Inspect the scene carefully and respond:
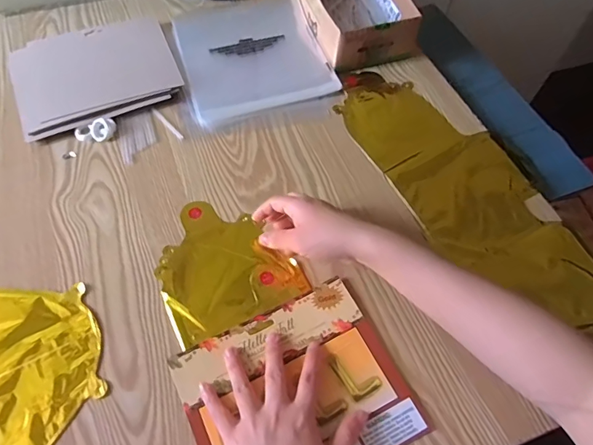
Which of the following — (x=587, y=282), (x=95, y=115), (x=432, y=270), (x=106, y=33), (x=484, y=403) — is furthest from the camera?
(x=106, y=33)

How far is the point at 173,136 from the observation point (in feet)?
1.909

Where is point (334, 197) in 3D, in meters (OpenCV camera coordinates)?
(0.046, -0.031, 0.546)

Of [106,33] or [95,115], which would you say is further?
[106,33]

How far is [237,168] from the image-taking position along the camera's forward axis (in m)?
0.561

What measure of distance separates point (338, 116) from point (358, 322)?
0.939 ft

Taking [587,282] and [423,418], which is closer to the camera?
[423,418]

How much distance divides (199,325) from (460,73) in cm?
52.6

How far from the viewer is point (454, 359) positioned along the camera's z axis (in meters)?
0.454

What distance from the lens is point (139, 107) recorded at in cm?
59.9

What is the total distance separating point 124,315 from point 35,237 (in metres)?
0.151

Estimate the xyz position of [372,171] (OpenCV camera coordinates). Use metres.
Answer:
(0.094, -0.065, 0.567)

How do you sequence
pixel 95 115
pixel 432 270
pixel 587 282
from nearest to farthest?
1. pixel 432 270
2. pixel 587 282
3. pixel 95 115

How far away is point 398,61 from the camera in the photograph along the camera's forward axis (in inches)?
26.42

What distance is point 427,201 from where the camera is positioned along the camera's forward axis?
55.0cm

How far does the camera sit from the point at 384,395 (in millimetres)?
431

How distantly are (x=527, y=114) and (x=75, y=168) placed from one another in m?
0.618

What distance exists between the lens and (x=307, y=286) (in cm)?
48.4

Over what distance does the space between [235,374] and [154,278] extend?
13.9 cm

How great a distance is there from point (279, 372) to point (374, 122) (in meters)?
0.354

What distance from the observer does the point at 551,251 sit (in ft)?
1.678

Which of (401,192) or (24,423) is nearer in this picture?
(24,423)

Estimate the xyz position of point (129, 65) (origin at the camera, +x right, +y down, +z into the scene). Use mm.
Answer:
(-243, -228, 630)
